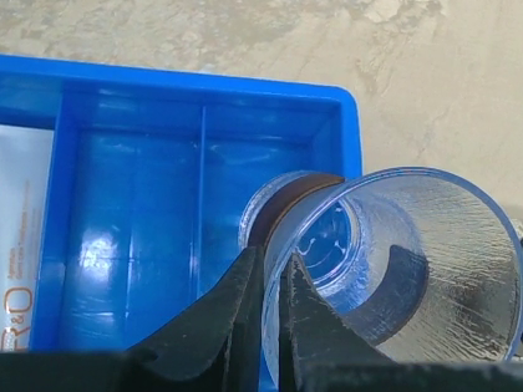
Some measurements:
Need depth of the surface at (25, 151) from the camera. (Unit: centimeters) 31.5
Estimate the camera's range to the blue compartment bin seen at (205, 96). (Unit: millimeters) 286
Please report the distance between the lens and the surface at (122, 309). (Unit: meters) 0.320
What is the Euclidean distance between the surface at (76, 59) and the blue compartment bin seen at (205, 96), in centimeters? 13.1
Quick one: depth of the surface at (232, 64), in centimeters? 37.9
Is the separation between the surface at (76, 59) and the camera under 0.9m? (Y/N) Y
